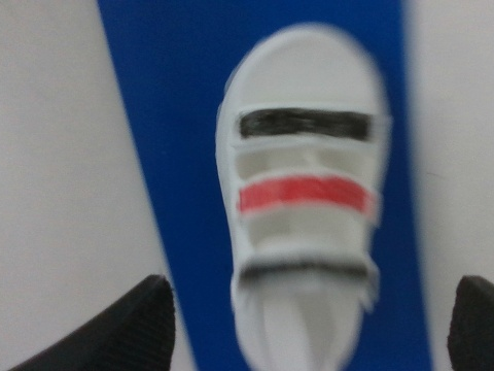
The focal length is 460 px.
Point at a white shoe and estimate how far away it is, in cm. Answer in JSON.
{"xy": [305, 120], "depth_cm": 16.3}
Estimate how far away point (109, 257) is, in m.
0.18
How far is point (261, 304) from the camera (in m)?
0.16
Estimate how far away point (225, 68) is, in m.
0.17
